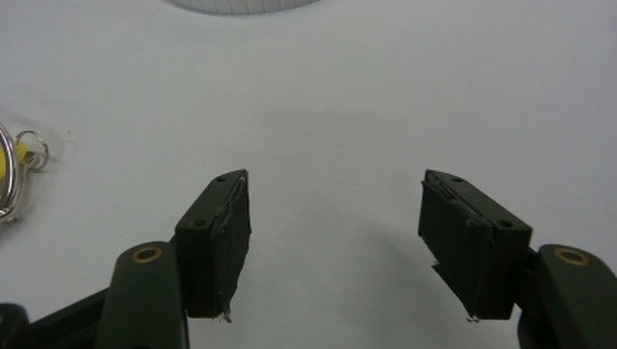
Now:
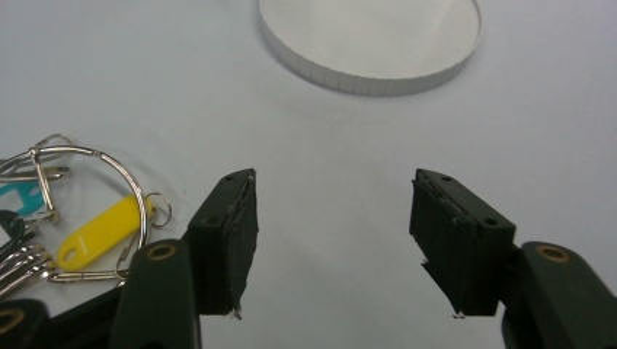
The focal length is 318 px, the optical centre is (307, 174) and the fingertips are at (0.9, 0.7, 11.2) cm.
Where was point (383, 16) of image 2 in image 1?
out of view
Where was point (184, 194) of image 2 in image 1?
[69, 135]
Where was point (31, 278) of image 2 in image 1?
out of view
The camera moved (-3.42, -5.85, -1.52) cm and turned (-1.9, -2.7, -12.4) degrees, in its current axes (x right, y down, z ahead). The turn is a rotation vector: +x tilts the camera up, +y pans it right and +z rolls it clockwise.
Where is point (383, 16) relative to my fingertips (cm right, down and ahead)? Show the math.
Match in image 1: out of view, so can't triangulate
Depth by eye: about 23.1 cm
Right of the camera = (x - centre x) * depth / focal length = (383 - 307) * 23.1 / 318 = 5.5 cm
Down from the camera = (y - centre y) * depth / focal length = (16 - 174) * 23.1 / 318 = -11.5 cm
Offset = (right, down, depth) - fingertips = (5.5, -11.5, 23.1) - (0.9, 0.7, 11.2) = (4.6, -12.2, 11.9) cm
Between the fingers? no
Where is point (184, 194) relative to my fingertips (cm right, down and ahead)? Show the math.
Match in image 1: (69, 135)
Lens distortion: small
With the camera's turn undone = (69, 135) rotated by (1.9, 2.7, 12.4) degrees = (104, 78)
Disparity in y = 78 - 194 = -116 px
Pixels from centre = 78 - 174 = -96 px
Depth = (focal length * move down - pixels from centre * move ahead) / disparity = (318 * (-5.85) - (-96) * (-1.52)) / (-116) = (-1860.3 - 145.92) / (-116) = -2006.22 / (-116) = 17.3 cm
Right of the camera = (x - centre x) * depth / focal length = (184 - 307) * 17.3 / 318 = -6.7 cm
Down from the camera = (y - centre y) * depth / focal length = (194 - 174) * 17.3 / 318 = 1.1 cm
Offset = (right, down, depth) - fingertips = (-6.7, 1.1, 17.3) - (0.9, 0.7, 11.2) = (-7.6, 0.4, 6.1) cm
Between the fingers? no
